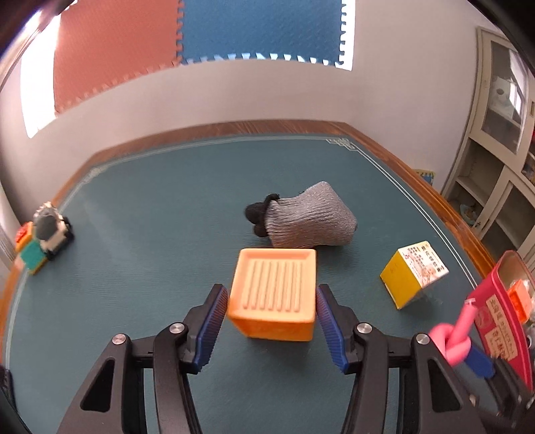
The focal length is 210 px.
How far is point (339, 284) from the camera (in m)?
0.19
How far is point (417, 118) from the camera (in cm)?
67.3
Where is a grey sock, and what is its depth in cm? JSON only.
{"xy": [311, 219], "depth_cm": 18.9}
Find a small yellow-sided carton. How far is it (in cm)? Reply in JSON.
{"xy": [415, 265], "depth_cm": 15.1}
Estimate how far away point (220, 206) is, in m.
0.27
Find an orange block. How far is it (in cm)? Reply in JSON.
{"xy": [272, 303], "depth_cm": 11.2}
